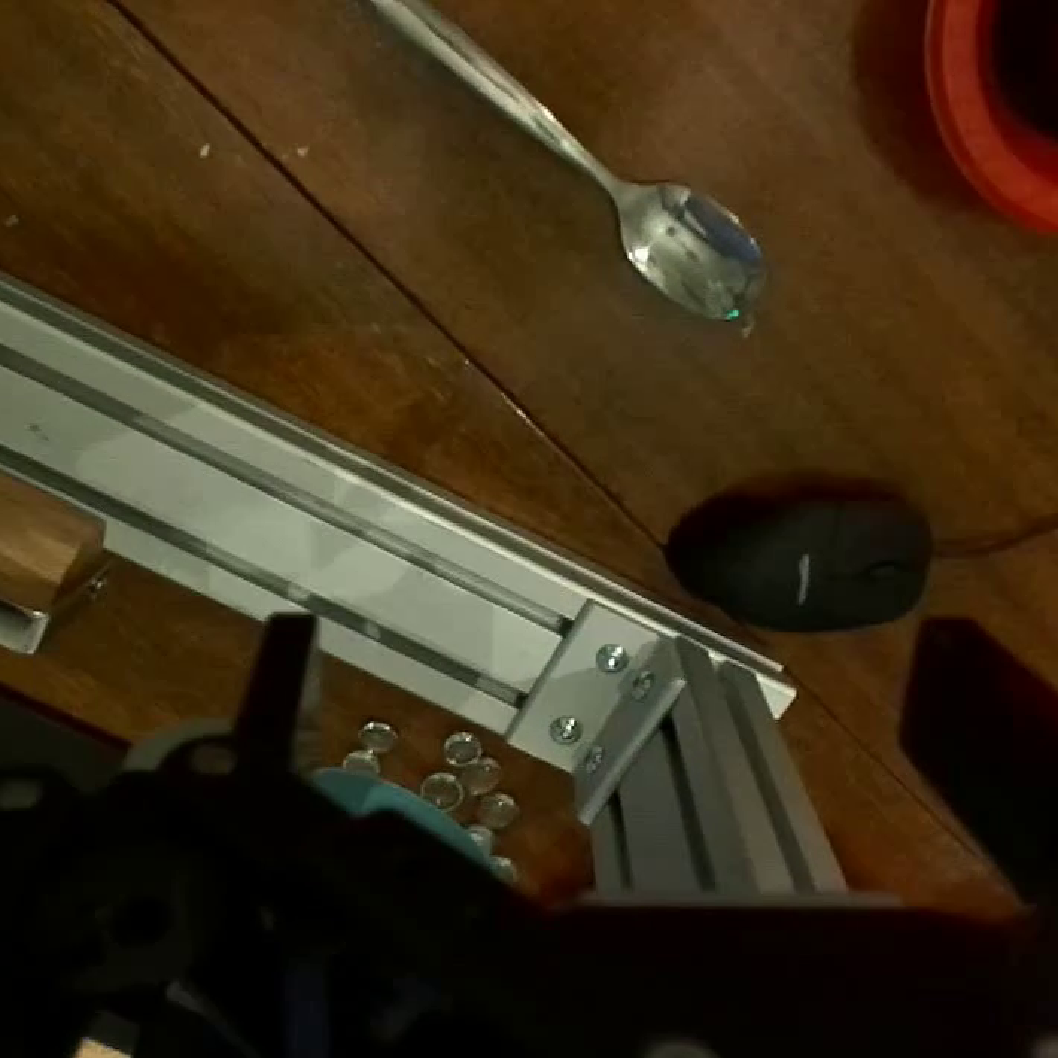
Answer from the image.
Width of the computer mouse seen at (x=806, y=561) please. (Unit: centimeters) Reply in plain English.
=> 5.9 cm wide.
How far does the computer mouse seen at (x=806, y=561) extend at its longest? (Unit: centimeters) Reply in plain English.
=> Maybe 10.8 cm.
How far back from the lens is the spoon seen at (x=695, y=255)? (Unit: centimeters) Reply in plain English.
=> 42.9 cm or so.
